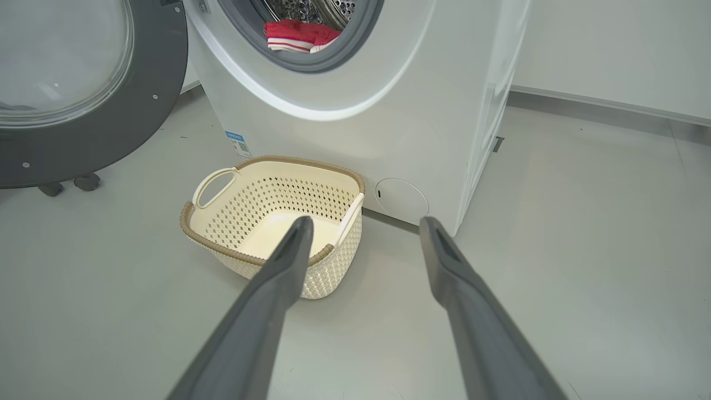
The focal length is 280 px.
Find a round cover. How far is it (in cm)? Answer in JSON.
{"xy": [400, 200], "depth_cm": 53.1}
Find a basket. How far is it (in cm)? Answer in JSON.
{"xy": [333, 266], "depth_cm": 42.4}
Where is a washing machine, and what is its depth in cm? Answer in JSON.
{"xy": [389, 128], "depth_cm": 43.0}
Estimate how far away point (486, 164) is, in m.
0.725
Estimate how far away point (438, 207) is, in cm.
49.7
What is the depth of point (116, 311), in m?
0.511
